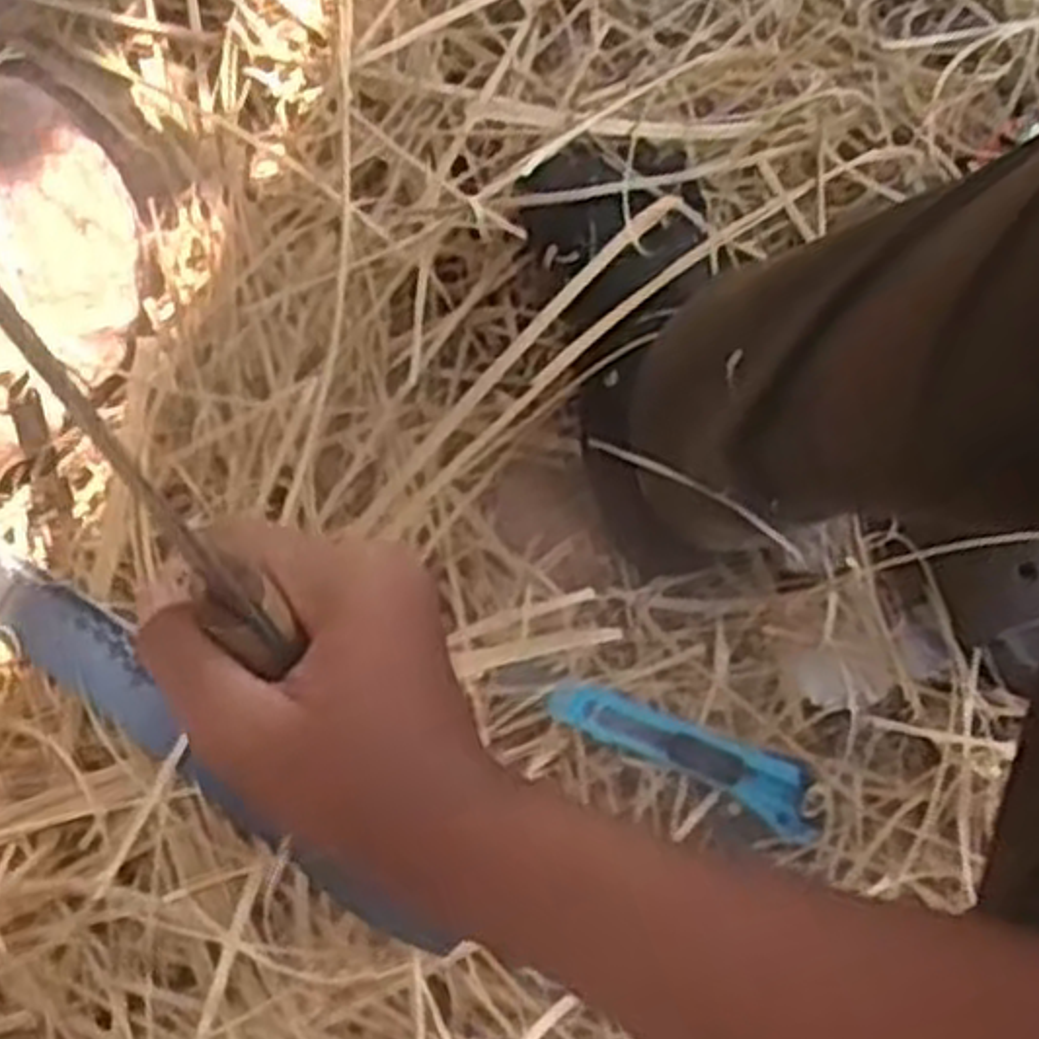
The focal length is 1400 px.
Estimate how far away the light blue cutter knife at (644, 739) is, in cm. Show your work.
Edge pixels: (511, 665), (815, 842)
True size parallel to the image plane: about 17.4 cm
Size in the image = sqrt((815 - 511)^2 + (842 - 665)^2) = 352 px
Depth = focal length * true size / size in the image = 1400 * 17.4 / 352 = 69.2 cm
